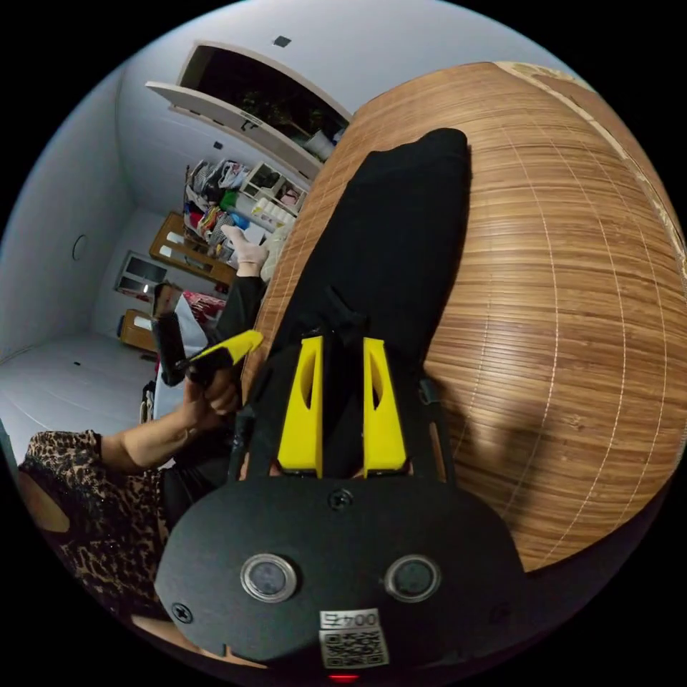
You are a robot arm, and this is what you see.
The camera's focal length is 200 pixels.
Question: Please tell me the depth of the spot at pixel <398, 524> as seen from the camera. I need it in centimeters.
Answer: 3.8 cm

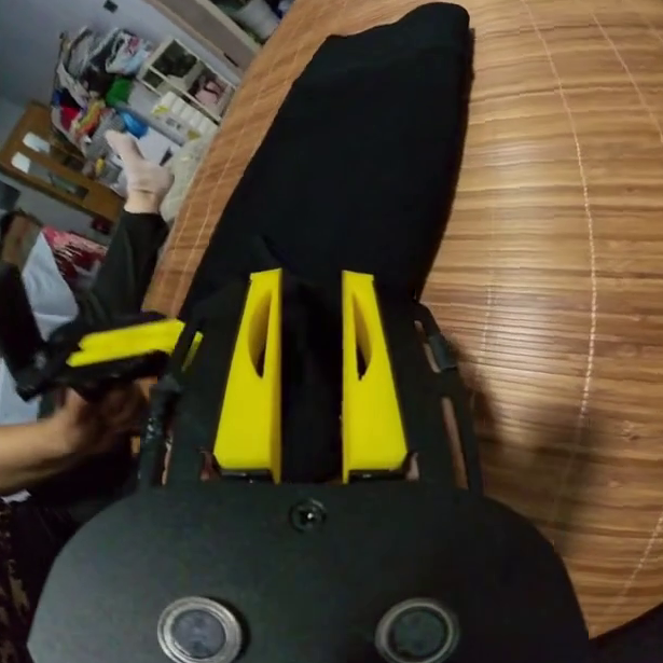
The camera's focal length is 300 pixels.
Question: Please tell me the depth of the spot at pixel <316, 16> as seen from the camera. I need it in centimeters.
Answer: 36.4 cm

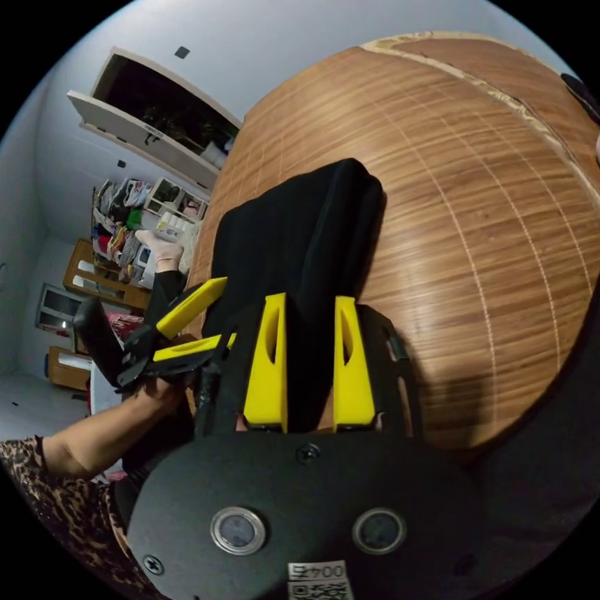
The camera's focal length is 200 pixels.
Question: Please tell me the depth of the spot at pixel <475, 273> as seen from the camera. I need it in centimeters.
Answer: 11.3 cm

